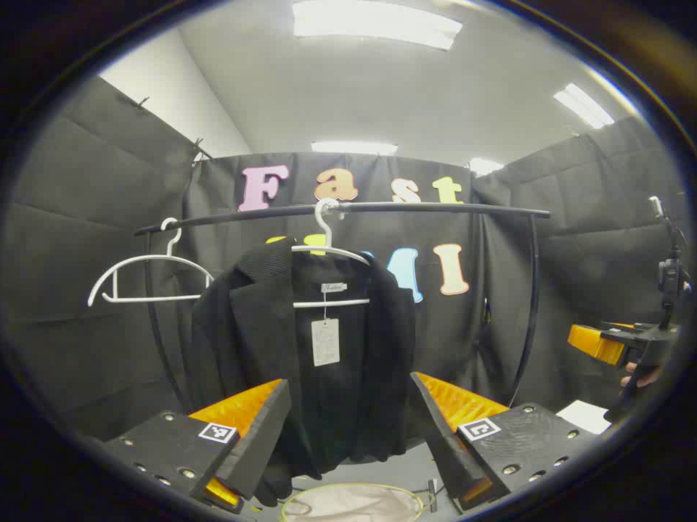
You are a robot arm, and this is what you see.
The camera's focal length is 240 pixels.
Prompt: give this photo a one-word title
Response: wardrobe

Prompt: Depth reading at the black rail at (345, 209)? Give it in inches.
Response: approximately 15.5 inches

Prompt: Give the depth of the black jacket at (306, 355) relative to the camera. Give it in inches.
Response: approximately 14.4 inches

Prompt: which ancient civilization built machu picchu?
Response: the inca

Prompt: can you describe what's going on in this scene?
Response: a dark blazer with a paper tag hangs on a white hanger from a clothes rack, with an empty hanger off to the left. black fabric covers the walls behind it, with colorful letters stuck on, and bright lights are on the ceiling. two gripper jaws with orange parts reach in from the bottom, and another orange and black device is visible on the right.

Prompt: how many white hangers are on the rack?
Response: there are two white hangers.

